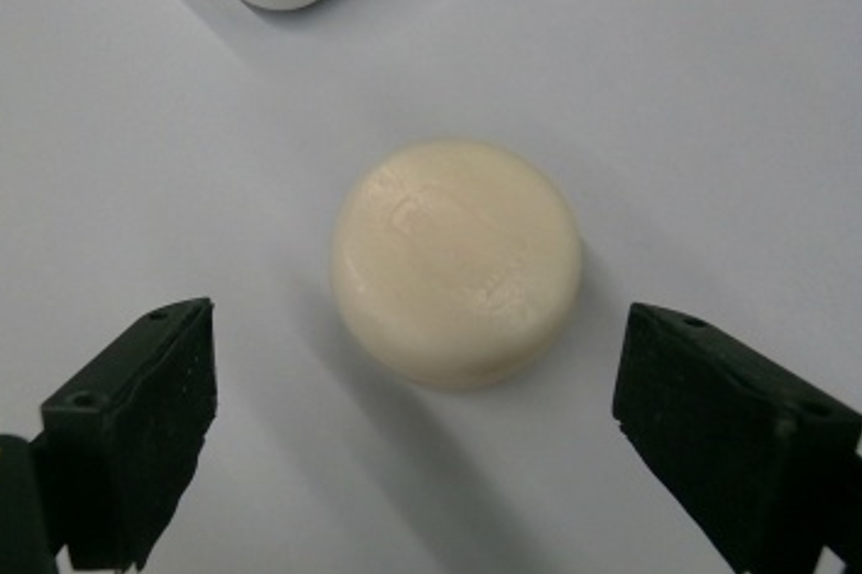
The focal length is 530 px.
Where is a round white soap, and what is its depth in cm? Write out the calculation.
Position in the image: (460, 250)
Endpoints: (333, 265), (579, 265)
Span in pixels = 579 - 333 = 246 px
True span ≈ 6.1 cm
Distance from the camera = focal length × true span / span in pixels = 530 × 6.1 / 246 = 13.1 cm
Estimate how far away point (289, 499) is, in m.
0.144
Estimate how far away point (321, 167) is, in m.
0.175
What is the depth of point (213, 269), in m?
0.166
